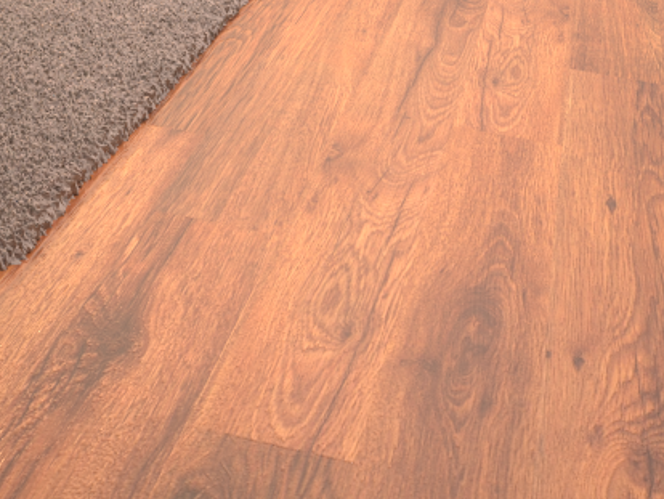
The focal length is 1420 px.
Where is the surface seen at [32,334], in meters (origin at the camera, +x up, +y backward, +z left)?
(-0.07, -1.10, 0.24)

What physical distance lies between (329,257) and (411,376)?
0.66 feet

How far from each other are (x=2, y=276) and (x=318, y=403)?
0.99 ft

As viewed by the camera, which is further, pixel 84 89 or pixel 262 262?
pixel 84 89

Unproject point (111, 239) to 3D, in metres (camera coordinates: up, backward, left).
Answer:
(0.01, -1.26, 0.20)

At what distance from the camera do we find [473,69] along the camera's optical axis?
5.99ft

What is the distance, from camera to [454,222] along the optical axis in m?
1.40

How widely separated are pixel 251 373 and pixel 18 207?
0.30m

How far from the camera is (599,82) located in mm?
1846

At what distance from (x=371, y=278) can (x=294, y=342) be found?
15 cm

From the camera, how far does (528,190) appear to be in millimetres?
1497

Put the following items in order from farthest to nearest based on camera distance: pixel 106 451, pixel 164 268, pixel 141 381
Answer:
pixel 164 268
pixel 141 381
pixel 106 451

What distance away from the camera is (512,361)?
46.0 inches

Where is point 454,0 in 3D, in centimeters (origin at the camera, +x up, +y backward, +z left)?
(36, -210, -18)

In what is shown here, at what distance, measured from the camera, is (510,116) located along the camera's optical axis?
66.5 inches

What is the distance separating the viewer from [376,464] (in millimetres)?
1009

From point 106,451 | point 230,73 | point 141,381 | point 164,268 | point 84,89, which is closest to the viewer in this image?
point 106,451

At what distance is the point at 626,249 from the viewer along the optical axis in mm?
1396

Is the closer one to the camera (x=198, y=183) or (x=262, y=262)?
(x=262, y=262)

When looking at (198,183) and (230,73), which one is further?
(230,73)

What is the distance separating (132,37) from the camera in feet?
5.57

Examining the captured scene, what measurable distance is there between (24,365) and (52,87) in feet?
1.77

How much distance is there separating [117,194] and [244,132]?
0.23 metres
